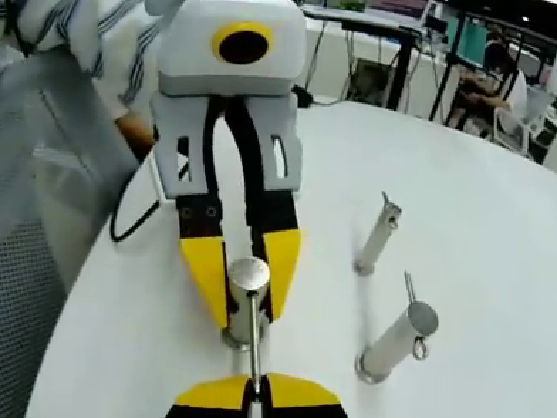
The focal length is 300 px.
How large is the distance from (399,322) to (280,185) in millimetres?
94

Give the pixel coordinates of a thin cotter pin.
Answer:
(256,347)

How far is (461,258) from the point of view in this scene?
0.849 feet

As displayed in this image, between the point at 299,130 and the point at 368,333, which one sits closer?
the point at 368,333

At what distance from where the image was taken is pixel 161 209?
0.827ft

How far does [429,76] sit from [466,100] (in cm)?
40.0

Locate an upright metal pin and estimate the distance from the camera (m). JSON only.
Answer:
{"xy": [247, 289], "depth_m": 0.127}

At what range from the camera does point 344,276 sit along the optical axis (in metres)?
0.22

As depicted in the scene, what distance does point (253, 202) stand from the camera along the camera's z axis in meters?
0.16

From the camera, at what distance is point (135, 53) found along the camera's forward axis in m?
0.20

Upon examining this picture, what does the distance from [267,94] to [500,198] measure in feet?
1.35

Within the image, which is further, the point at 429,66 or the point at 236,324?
the point at 429,66

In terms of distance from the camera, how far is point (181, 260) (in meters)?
0.21

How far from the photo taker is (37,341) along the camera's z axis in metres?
0.16

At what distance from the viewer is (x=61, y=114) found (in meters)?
0.22

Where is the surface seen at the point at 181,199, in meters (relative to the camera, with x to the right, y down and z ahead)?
(-0.047, -0.005, 0.142)

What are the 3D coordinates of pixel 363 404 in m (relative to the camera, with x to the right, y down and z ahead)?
(0.054, 0.114, 0.148)

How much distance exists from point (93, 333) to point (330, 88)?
196.2 cm

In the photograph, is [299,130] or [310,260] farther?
[299,130]
